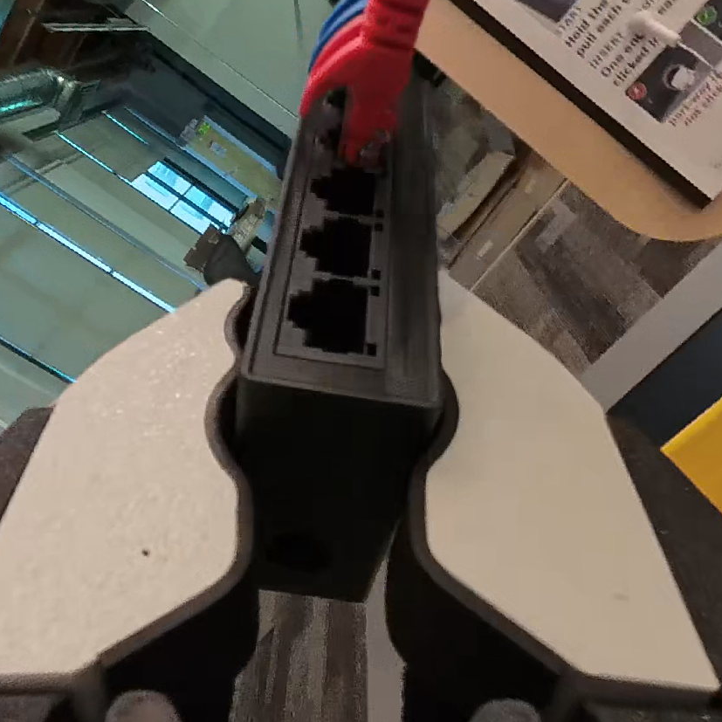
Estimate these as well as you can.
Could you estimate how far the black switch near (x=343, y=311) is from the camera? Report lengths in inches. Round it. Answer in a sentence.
The distance between the lens and the black switch near (x=343, y=311) is 4 inches.

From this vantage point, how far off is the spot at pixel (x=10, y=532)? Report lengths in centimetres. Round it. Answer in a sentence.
The z-distance from the camera to the spot at pixel (x=10, y=532) is 7 centimetres.

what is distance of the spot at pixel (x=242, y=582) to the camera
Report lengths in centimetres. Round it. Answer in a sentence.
Looking through the camera, the spot at pixel (x=242, y=582) is about 7 centimetres away.

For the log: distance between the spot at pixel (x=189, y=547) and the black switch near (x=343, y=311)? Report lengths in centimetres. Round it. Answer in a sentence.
The actual distance between the spot at pixel (x=189, y=547) and the black switch near (x=343, y=311) is close to 4 centimetres.

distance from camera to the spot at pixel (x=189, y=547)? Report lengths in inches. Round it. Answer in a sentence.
The spot at pixel (x=189, y=547) is at a depth of 3 inches.

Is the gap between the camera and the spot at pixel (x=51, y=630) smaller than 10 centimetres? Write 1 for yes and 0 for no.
1

